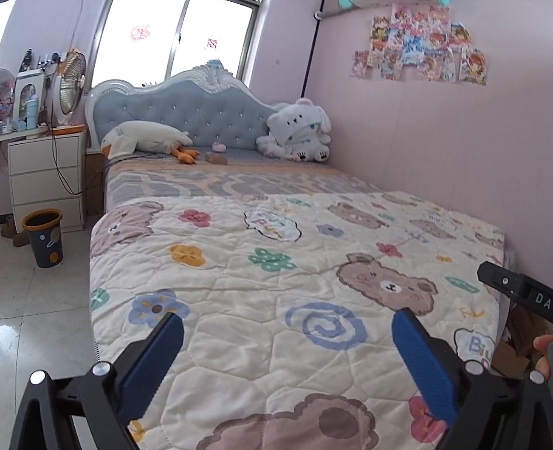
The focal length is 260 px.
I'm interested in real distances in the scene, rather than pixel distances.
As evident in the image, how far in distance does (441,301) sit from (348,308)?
238mm

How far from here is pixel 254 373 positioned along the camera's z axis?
0.245 m

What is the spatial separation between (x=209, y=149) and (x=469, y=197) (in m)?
1.945

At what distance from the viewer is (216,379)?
22.9 centimetres

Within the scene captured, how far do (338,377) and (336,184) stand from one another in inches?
58.89

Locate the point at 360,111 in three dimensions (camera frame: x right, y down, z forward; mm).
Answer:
(720, -1001, 2054)

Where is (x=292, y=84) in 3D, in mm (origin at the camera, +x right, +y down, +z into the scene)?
(149, -1495, 2480)

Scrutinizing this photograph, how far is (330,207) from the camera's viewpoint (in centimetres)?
98.3

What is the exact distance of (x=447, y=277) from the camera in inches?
22.50

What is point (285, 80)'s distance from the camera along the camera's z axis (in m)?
2.422

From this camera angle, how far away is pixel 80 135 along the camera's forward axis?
129.5cm

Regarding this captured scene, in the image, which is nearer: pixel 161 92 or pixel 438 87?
pixel 438 87

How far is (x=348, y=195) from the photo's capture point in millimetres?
1311

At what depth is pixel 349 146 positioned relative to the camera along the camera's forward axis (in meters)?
2.194

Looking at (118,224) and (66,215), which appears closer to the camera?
(118,224)

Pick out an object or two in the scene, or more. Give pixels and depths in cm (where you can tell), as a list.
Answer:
- dark blue waste bin (44, 238)
- white nightstand (47, 179)
- white goose plush (147, 140): 153.6 cm
- white bear plush (298, 132): 223.5 cm

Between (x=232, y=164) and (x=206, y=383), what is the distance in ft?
4.968

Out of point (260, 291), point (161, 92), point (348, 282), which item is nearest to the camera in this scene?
point (260, 291)
